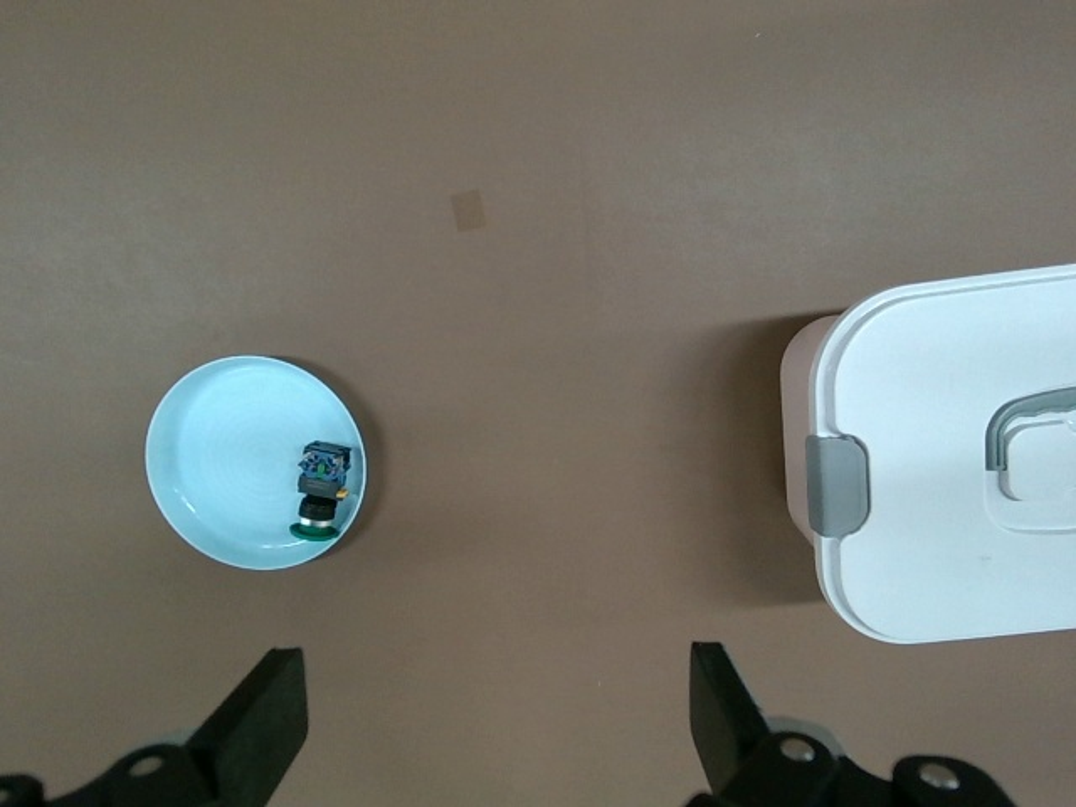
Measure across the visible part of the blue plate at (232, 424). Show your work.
Physical span ≈ 18.3 cm
Opposite edges: (256, 357), (256, 569)
Span in the image = 569 − 357 = 212 px
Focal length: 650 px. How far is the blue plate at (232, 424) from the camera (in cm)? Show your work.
Depth = focal length × physical span / span in the image = 650 × 18.3 / 212 = 56.1 cm
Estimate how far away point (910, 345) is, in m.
0.393
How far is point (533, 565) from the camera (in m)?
0.578
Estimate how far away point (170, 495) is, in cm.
55.7
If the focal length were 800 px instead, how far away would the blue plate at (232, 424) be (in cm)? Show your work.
Depth = focal length × physical span / span in the image = 800 × 18.3 / 212 = 69.1 cm
